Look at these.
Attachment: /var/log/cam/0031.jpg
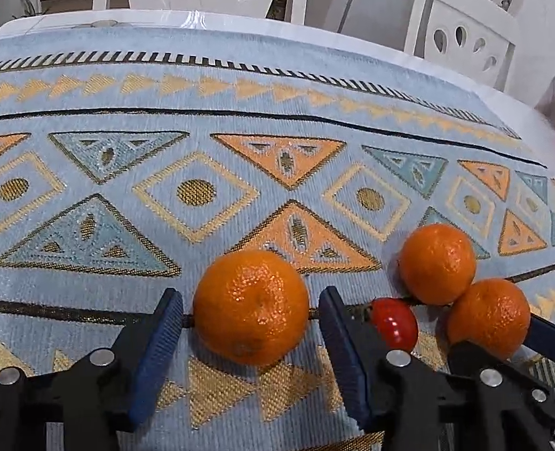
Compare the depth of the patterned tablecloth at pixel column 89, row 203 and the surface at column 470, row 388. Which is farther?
The patterned tablecloth at pixel column 89, row 203 is more distant.
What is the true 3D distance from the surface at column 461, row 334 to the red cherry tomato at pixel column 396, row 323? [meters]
roughly 0.043 metres
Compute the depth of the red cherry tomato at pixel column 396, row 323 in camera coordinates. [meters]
0.125 metres.
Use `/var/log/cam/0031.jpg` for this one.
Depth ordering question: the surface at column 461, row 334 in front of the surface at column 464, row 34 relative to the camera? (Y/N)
Y
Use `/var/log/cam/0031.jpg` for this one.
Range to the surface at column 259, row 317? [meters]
Its depth is about 0.104 metres.
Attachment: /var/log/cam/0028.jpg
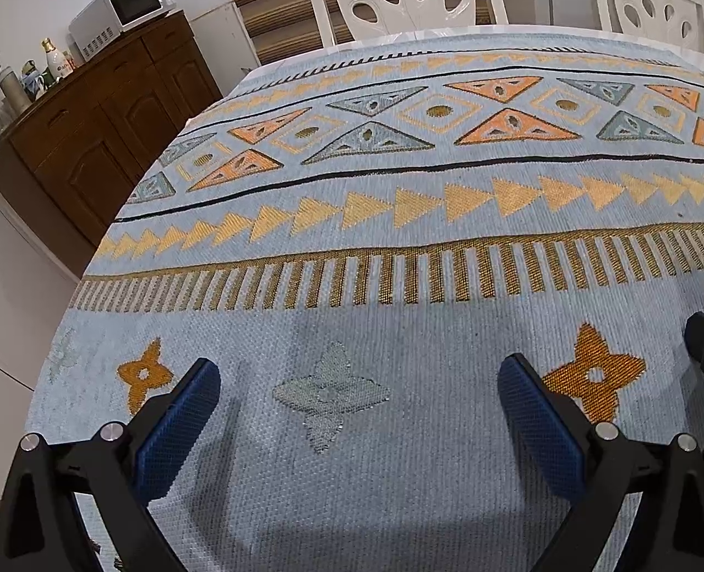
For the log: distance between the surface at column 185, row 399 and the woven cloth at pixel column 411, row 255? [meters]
Looks like 0.109 metres.
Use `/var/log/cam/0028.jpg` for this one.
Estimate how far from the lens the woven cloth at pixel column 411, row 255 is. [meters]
The camera is 0.150 metres from the woven cloth at pixel column 411, row 255.
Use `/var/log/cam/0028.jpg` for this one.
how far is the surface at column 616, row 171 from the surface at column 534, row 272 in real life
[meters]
It comes to 0.099 metres.
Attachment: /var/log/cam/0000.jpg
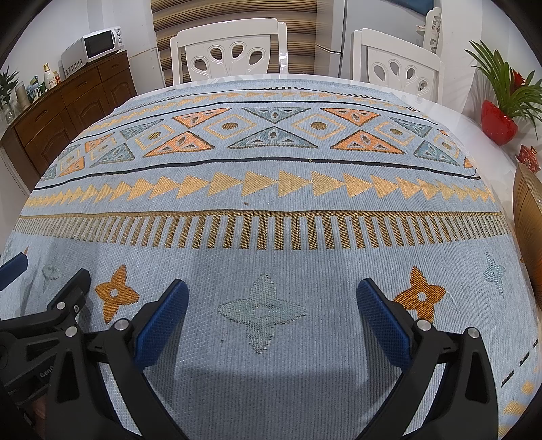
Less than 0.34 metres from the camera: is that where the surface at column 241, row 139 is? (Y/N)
Y
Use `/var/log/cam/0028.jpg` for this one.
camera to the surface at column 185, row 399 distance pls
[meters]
0.085 metres or so.
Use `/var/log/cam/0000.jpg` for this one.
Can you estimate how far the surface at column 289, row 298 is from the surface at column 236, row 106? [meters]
About 0.244 metres apart.
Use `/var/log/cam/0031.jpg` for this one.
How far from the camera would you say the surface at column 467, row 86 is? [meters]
0.452 metres or so.
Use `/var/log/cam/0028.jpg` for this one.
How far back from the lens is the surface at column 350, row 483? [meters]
0.101 metres or so.
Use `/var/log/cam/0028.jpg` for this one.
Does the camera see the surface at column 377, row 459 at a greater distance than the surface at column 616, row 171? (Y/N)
N
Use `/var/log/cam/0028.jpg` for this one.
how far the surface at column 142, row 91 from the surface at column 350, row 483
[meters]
About 1.484 metres, straight-line.
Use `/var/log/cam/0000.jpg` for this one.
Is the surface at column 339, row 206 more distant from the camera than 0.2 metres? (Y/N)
N
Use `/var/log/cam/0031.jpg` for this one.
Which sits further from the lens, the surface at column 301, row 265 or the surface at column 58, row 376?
I'd go with the surface at column 301, row 265.
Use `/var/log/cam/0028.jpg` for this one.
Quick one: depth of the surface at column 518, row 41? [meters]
I'd say 0.286 metres.
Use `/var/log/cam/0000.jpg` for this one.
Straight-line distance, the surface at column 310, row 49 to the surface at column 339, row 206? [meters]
About 1.698 metres apart.
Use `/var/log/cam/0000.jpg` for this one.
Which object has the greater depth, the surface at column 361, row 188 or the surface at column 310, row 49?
The more distant is the surface at column 310, row 49.
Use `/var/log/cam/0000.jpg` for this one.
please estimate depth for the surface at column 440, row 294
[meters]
Around 0.099 metres.
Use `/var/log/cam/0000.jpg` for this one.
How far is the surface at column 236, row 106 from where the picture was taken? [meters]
Close to 0.243 metres.
